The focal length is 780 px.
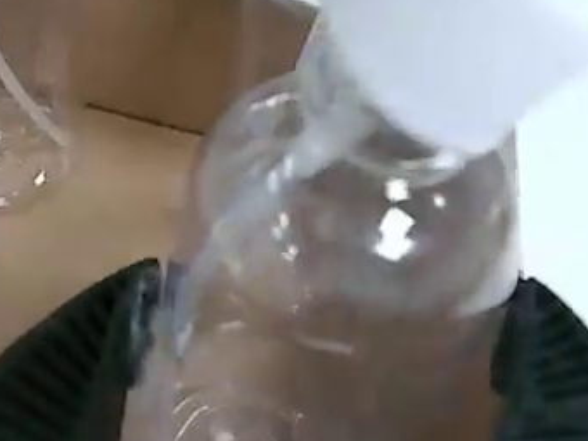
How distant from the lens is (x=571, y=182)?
1.024 feet

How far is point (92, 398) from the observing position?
4.05 inches

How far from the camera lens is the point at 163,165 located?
10.39 inches

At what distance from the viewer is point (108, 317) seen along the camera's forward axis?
0.12 meters

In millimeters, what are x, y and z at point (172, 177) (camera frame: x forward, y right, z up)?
(261, -41, 15)

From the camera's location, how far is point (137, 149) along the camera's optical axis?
10.46 inches

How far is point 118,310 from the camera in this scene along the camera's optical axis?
119 mm

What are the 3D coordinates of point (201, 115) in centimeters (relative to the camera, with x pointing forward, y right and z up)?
(26.9, -3.2, 3.7)

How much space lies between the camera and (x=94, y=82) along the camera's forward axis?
265 millimetres

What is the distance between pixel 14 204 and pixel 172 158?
0.06 meters

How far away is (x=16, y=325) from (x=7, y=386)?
11.8 cm

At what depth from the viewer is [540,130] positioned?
33.2 centimetres

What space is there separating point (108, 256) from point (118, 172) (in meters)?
0.04

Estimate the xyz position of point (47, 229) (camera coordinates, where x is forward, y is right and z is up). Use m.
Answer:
(0.236, -0.076, -0.003)

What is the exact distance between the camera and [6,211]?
236 mm
